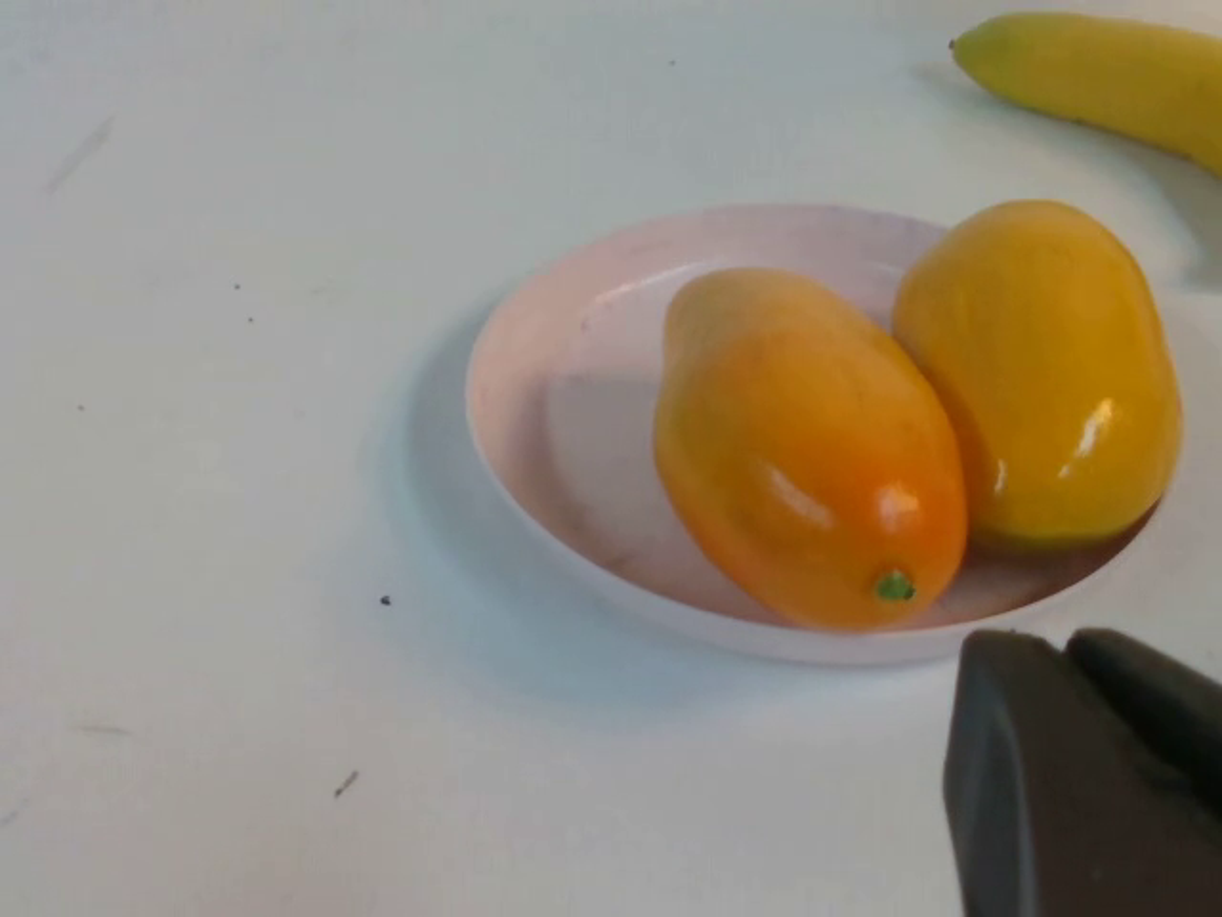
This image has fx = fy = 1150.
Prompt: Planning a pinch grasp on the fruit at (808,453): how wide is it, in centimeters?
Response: 6

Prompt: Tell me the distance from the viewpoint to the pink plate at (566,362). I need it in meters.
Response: 0.34

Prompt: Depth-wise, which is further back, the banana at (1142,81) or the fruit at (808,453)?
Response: banana

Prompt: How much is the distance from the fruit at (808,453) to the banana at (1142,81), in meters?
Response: 0.30

